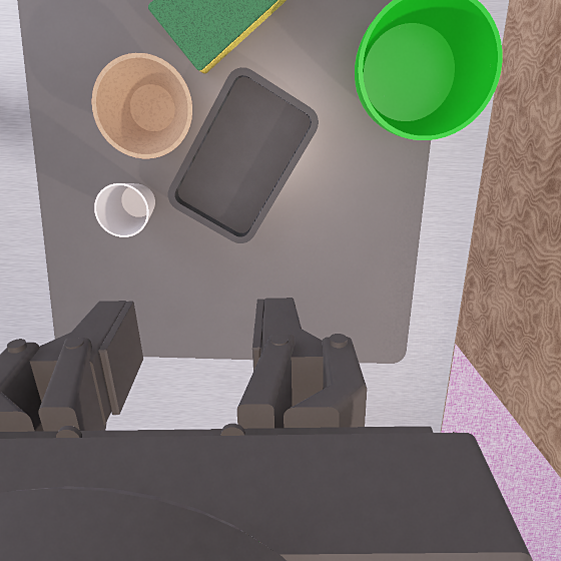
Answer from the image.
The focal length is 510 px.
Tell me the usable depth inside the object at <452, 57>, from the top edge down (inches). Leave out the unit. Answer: 2.6
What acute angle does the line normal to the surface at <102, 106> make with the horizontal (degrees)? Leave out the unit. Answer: 24
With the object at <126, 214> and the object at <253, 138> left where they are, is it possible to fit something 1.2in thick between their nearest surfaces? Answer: nope
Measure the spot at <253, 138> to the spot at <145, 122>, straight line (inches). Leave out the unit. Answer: 4.0
